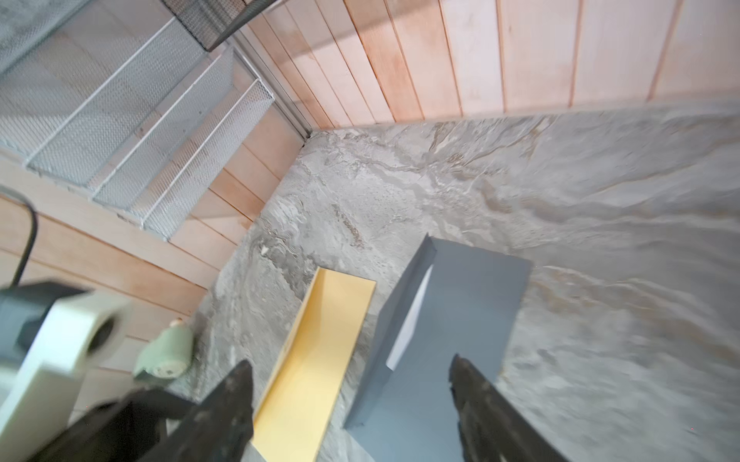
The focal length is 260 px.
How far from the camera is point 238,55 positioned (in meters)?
0.52

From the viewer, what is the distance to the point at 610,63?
29.0 centimetres

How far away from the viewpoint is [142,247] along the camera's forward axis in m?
0.51

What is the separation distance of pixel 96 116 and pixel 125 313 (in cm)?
43.3

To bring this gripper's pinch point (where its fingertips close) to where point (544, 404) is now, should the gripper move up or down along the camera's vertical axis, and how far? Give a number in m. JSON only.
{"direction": "down", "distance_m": 0.079}

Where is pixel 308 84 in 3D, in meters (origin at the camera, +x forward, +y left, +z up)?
(0.591, 0.107, 0.307)

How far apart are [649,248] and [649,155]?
0.315 feet

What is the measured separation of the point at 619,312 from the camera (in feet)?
0.68

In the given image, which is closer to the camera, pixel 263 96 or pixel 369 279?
pixel 369 279

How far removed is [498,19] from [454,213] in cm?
22.5

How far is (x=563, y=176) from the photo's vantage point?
284 millimetres

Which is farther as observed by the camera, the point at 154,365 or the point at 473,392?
the point at 154,365

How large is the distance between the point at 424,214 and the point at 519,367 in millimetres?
194

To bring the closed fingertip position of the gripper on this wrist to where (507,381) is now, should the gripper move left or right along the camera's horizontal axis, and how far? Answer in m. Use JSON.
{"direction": "right", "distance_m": 0.131}

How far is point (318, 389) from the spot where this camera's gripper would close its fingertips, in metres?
0.25

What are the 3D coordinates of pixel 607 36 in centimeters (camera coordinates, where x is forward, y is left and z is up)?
(27.5, -27.0, 19.1)

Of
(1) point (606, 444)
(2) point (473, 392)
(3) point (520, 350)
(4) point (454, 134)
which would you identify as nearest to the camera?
(2) point (473, 392)

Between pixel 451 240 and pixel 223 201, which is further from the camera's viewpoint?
pixel 223 201

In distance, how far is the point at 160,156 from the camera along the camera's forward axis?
45.7 cm

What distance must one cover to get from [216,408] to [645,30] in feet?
1.45

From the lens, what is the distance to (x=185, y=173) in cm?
48.3

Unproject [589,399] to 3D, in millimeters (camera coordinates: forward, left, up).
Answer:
(192, -174, -119)

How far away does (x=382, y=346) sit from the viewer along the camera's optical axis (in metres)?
0.29

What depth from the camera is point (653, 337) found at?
0.19m

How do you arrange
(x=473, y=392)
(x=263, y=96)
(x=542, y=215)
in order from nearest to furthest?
1. (x=473, y=392)
2. (x=542, y=215)
3. (x=263, y=96)

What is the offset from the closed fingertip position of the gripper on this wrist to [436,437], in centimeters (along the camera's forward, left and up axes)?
(13.2, -7.1, -12.2)

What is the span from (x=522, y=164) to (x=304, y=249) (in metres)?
0.34
